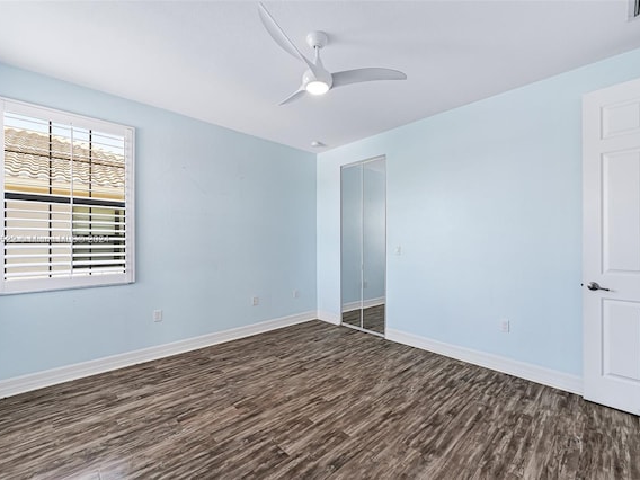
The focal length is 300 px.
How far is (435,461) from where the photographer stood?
179 cm

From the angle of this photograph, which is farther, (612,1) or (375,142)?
(375,142)

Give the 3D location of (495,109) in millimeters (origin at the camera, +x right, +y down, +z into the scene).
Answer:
(1801, -1335, 3015)

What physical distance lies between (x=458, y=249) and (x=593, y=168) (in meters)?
1.34

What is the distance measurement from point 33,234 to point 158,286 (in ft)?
3.79

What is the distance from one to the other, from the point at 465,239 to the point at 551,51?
5.77ft

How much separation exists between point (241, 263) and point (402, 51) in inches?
121

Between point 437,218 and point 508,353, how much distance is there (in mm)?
1571

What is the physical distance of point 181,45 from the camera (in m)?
2.25

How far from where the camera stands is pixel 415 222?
3703 millimetres

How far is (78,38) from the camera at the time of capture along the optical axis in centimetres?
220

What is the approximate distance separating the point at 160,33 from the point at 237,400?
2.85m

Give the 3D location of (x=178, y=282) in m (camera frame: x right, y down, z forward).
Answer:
(-1.66, 0.50, 3.53)

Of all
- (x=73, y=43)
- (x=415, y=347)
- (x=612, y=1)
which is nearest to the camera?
(x=612, y=1)

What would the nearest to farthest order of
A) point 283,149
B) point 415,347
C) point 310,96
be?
point 310,96
point 415,347
point 283,149

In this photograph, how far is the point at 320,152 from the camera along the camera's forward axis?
499 centimetres

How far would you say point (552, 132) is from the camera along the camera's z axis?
2.65m

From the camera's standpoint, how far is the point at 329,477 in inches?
66.1

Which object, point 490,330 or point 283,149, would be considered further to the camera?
point 283,149

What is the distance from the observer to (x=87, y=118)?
9.55 feet

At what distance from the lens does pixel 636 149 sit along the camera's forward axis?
216 cm

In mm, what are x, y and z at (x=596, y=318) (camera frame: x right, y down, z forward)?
(2201, 622, 2319)

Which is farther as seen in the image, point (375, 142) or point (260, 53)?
point (375, 142)
